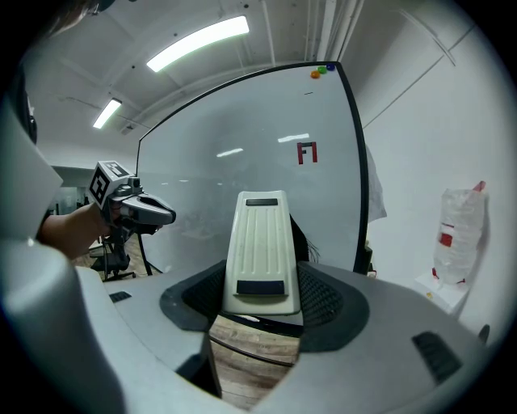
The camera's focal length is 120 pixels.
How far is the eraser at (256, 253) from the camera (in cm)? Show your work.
Real size ≈ 5.3 cm
Endpoints: (228, 253), (295, 253)
Size in the image = 295 - 228 = 67 px
Depth = focal length · real size / size in the image = 120 · 5.3 / 67 = 9.5 cm
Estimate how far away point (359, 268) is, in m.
0.25
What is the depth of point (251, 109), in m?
0.33
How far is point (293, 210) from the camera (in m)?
0.31
